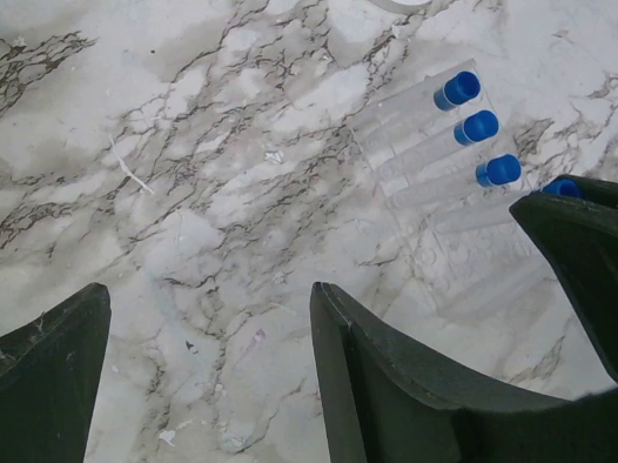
Rotating the image by a half turn, which half holds the blue cap located at (476, 129), right or left?
left
If a pan meant to centre the blue cap located at (476, 129) went the wrong way, which edge of the view would the blue cap located at (476, 129) drift toward, right or left?
right
